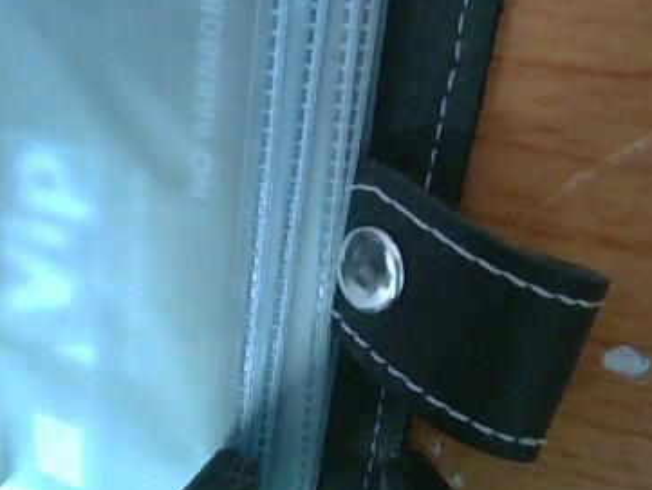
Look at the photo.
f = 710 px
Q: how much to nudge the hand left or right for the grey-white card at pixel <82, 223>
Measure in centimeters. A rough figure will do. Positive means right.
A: -3
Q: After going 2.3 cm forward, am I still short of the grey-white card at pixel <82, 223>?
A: no
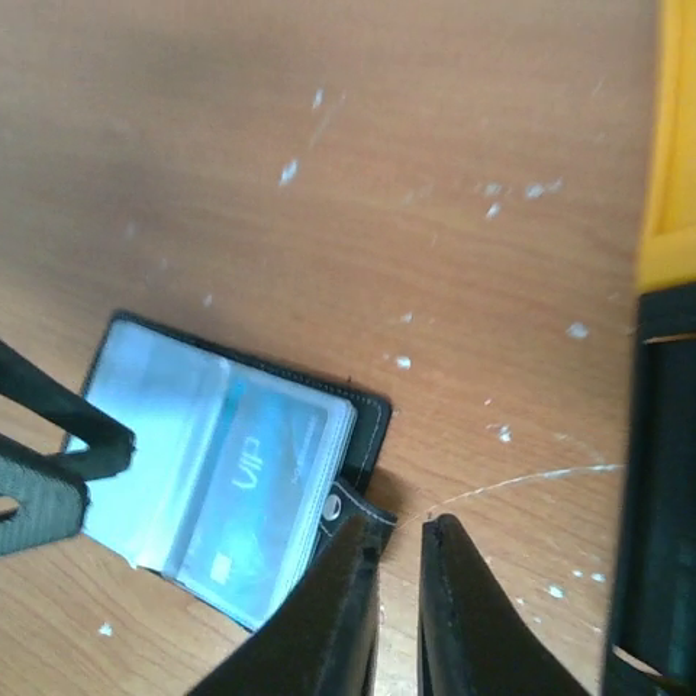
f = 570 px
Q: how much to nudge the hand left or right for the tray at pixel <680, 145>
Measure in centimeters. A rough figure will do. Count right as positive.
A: +8
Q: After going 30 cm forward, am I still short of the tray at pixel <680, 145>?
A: no
